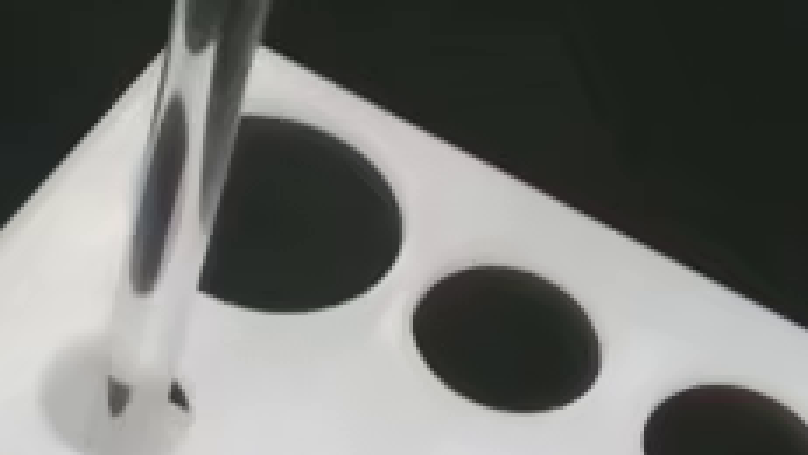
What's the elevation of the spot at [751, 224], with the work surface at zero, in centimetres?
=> approximately 0.0 cm
